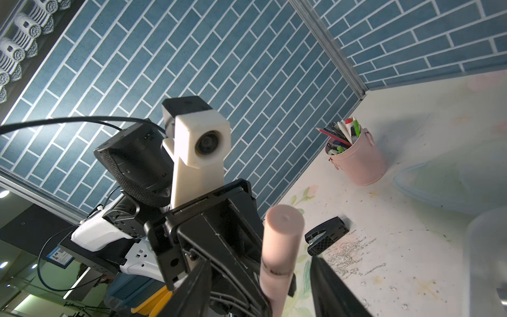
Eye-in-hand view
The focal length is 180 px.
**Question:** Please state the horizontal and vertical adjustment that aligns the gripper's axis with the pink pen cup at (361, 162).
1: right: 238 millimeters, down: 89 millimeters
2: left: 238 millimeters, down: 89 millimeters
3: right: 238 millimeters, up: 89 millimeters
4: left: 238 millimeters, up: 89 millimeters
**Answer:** 1

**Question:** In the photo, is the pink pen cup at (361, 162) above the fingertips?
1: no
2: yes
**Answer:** 2

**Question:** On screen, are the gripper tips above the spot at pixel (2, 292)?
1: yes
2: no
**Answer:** 1

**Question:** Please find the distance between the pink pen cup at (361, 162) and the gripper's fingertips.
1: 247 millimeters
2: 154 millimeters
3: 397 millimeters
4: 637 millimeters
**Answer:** 3

